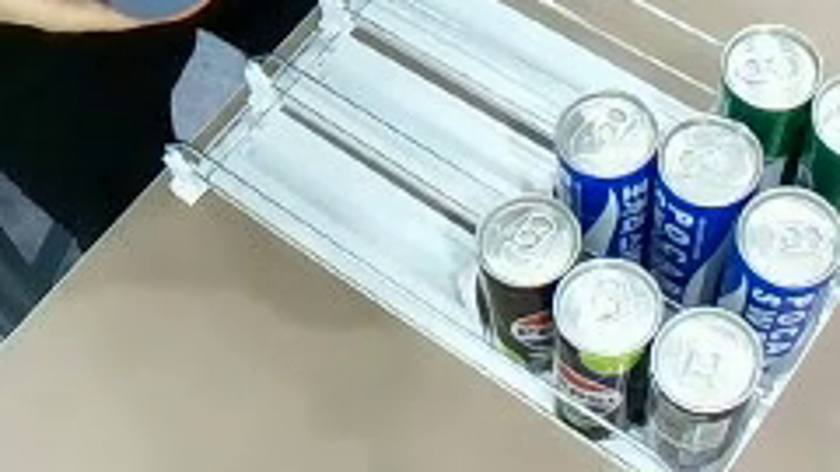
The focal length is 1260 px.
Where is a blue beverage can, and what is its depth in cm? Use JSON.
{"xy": [607, 131], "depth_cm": 60.0}
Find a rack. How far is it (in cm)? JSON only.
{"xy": [411, 103], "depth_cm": 79.4}
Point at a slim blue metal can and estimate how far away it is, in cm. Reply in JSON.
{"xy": [785, 260], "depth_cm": 54.1}
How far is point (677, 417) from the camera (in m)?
0.559
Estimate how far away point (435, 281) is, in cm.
72.4
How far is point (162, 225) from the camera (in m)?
0.792
